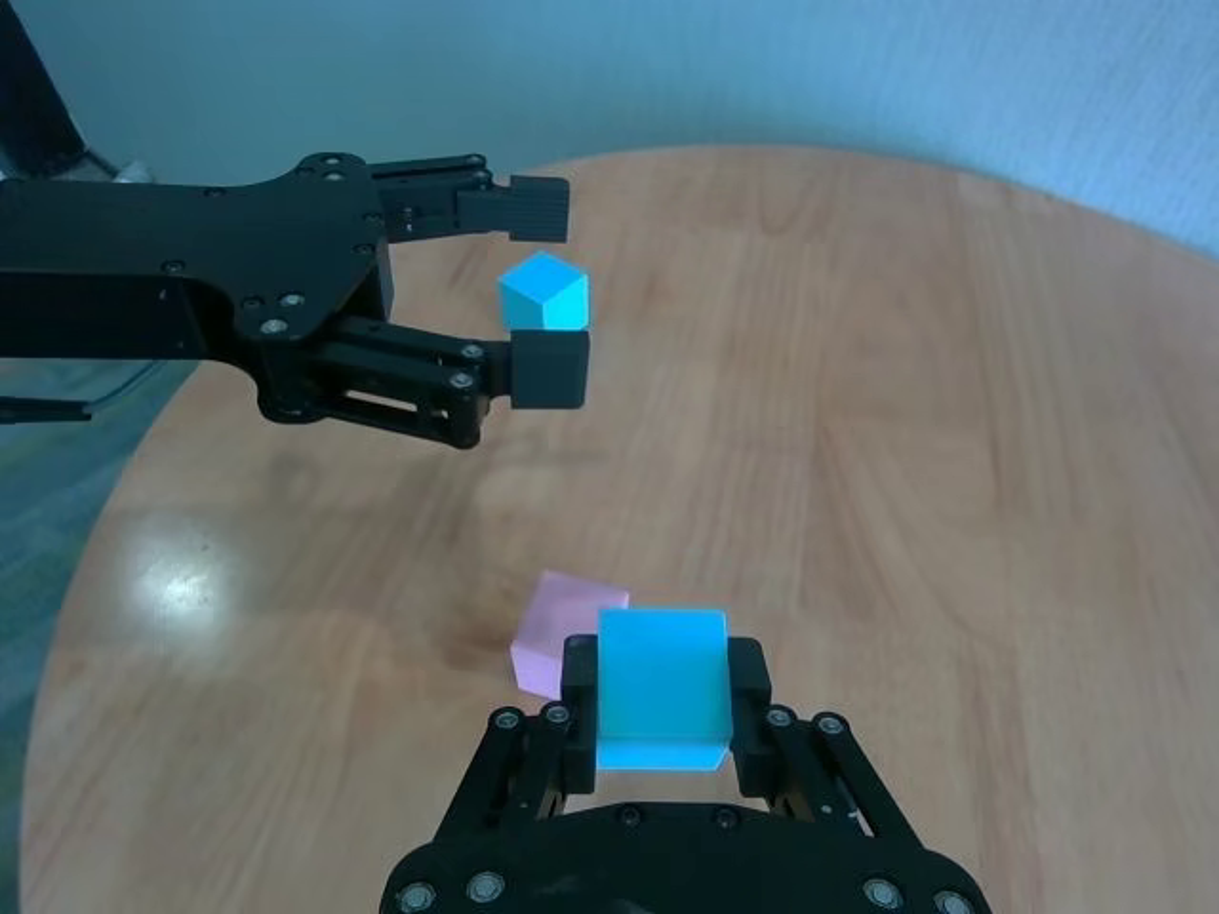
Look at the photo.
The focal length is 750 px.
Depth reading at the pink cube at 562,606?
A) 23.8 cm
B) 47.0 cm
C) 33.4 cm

A

